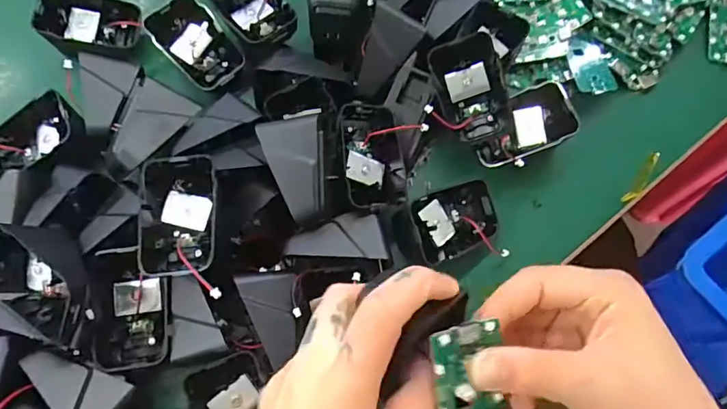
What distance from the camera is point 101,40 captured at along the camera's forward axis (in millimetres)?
388

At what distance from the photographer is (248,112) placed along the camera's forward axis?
0.331 metres

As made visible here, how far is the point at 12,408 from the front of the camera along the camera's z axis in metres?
0.282

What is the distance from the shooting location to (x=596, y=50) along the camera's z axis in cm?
38.5

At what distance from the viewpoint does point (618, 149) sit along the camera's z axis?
1.344 feet

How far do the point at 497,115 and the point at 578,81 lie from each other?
8.5 centimetres

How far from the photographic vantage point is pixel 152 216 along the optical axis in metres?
0.297

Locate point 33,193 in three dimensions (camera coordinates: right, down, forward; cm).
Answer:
(-21.0, -0.7, 31.6)

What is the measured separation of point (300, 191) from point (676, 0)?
34.1cm

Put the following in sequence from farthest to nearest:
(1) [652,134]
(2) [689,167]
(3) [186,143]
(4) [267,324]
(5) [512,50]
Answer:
1. (2) [689,167]
2. (1) [652,134]
3. (5) [512,50]
4. (3) [186,143]
5. (4) [267,324]

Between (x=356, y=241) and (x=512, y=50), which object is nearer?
(x=356, y=241)

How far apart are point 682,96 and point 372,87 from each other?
25.2 centimetres

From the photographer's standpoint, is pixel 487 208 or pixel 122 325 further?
pixel 487 208

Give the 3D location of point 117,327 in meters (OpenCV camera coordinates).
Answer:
(-0.150, 0.075, 0.301)

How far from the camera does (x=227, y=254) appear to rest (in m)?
0.323

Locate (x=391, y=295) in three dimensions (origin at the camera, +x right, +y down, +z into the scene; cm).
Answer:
(1.1, 3.6, 19.5)

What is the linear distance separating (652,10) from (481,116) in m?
0.176

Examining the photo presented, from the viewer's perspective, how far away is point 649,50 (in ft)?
1.249

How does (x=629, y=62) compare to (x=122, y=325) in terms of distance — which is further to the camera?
(x=629, y=62)

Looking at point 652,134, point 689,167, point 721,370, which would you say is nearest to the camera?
point 652,134

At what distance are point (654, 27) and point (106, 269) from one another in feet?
1.419

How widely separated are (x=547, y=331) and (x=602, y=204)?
217 mm

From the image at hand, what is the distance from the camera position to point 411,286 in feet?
0.645
